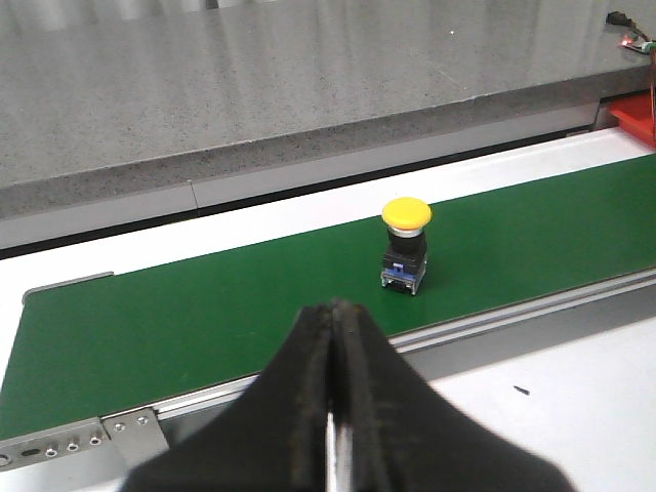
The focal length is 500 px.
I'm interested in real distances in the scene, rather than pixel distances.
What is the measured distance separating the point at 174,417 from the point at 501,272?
0.285 m

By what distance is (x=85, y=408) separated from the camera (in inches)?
13.91

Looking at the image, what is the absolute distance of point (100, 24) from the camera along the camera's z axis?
1044mm

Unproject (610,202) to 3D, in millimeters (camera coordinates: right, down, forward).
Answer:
(277, -21, 498)

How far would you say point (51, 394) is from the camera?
36.4 cm

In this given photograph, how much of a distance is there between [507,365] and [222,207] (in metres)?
0.393

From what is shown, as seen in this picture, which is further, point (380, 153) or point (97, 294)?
point (380, 153)

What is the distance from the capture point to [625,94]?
74.2 centimetres

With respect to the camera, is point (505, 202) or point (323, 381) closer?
point (323, 381)

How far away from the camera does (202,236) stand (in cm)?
61.0

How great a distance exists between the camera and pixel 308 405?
0.251 feet

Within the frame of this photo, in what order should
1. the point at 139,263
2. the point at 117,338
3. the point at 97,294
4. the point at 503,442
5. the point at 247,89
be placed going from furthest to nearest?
1. the point at 247,89
2. the point at 139,263
3. the point at 97,294
4. the point at 117,338
5. the point at 503,442

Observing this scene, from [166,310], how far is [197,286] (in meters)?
0.034

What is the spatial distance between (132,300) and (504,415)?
12.70 inches

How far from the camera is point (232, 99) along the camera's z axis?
69.6 cm

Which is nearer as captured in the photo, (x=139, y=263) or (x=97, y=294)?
(x=97, y=294)

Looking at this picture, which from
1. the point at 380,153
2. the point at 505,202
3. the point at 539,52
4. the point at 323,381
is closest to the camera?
the point at 323,381

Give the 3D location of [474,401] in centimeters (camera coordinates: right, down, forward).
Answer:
(11.9, 14.6, 41.5)

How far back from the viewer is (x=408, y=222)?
37.5 centimetres

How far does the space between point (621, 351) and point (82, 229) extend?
1.940ft

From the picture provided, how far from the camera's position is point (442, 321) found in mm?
393

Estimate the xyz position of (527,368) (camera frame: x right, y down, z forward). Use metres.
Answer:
(0.171, 0.125, 0.437)

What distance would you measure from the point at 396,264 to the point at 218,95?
0.430 m
